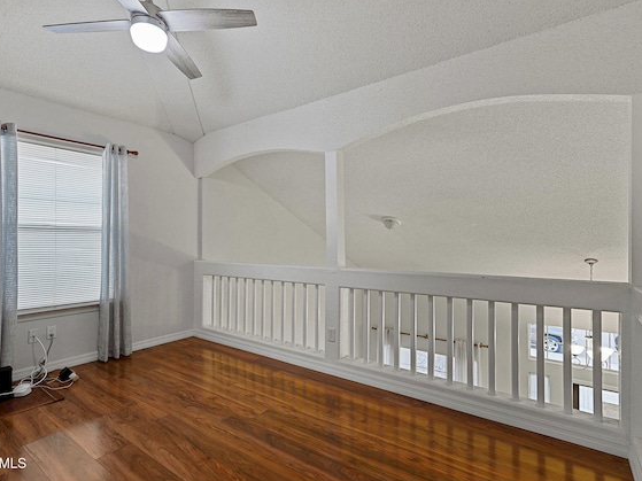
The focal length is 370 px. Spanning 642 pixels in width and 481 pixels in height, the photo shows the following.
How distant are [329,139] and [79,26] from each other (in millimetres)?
1782

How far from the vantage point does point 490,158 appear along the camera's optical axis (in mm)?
3358

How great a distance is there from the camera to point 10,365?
2.75m

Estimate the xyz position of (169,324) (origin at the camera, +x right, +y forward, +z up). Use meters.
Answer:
(-1.64, 4.01, -0.91)

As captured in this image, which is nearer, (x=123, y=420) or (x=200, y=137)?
(x=123, y=420)

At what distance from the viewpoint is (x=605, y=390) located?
20.0ft

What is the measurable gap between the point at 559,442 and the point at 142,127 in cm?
423

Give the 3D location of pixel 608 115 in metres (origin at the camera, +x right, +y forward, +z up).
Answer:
(2.01, 2.66, 0.88)

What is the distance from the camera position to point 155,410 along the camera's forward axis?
7.91 ft

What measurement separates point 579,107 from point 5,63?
4.16 m

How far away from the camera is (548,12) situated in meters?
2.06

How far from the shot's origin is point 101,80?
10.3 ft

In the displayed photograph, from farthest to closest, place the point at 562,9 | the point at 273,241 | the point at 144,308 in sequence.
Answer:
the point at 273,241
the point at 144,308
the point at 562,9

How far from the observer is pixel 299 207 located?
5.49 meters

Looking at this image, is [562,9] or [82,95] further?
[82,95]

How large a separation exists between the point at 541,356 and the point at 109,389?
9.70 ft

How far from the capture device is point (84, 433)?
6.98 feet

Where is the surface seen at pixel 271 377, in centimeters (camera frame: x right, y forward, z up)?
(-40, 302, -110)

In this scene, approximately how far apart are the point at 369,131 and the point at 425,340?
16.4ft

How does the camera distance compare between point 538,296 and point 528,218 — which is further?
point 528,218

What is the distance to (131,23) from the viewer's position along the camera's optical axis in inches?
79.4

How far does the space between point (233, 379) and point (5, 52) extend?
2.94m

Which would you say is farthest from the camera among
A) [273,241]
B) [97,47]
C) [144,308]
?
[273,241]
